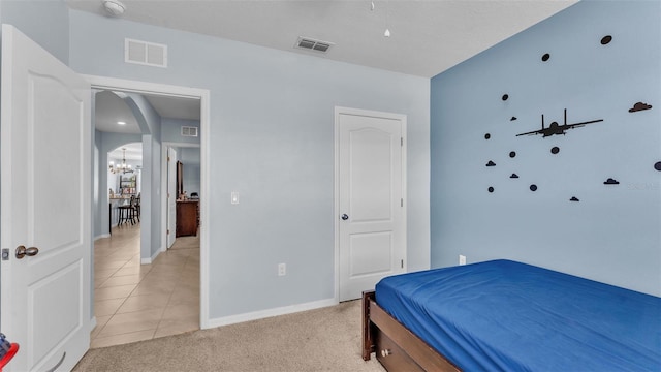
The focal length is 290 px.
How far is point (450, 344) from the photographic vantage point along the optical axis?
4.51 feet

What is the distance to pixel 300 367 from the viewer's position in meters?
2.01

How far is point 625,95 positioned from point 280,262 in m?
2.95

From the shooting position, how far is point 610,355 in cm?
108

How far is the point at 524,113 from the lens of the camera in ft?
8.27

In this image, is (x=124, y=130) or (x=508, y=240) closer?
(x=508, y=240)

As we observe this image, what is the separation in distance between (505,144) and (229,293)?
2915 mm

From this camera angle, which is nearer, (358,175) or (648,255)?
(648,255)

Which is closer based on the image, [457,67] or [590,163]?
[590,163]

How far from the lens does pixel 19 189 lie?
58.8 inches

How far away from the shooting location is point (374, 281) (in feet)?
10.7

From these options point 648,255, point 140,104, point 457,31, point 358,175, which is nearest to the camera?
point 648,255

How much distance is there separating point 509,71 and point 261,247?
2838 mm

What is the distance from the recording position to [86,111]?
215cm

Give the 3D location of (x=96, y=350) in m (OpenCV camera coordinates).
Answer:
(-1.78, 1.26, 2.20)

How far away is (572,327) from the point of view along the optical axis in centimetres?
130

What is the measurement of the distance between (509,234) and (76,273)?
11.4ft

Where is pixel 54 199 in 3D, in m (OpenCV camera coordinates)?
(-1.70, 0.09, 1.77)

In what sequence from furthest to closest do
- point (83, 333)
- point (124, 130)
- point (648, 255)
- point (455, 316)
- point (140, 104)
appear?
point (124, 130) → point (140, 104) → point (83, 333) → point (648, 255) → point (455, 316)

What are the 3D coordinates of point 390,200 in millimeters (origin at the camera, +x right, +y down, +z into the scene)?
(706, 175, 3369)

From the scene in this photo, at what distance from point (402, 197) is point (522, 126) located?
4.56 ft

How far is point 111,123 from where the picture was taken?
248 inches

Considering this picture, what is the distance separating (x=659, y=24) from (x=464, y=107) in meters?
1.49
